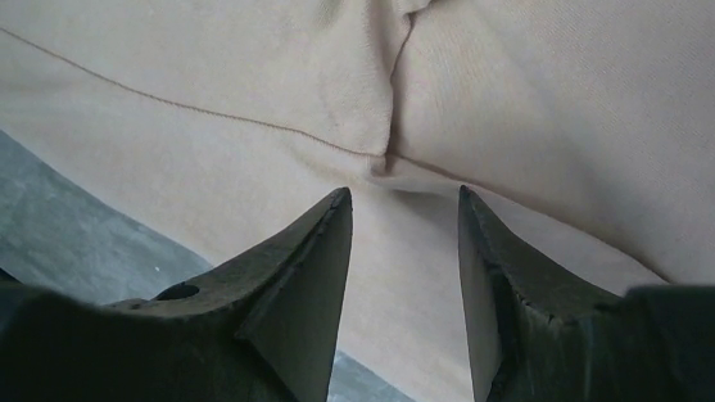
- what's the forward distance to the tan cloth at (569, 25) from the fingertips along the gripper's axis
Measure in centimetres.
- Roughly 2.7 centimetres
- The gripper needs to line up with the tan cloth; what side-to-side move does that take, in centimetres?
- Right 4.4 centimetres
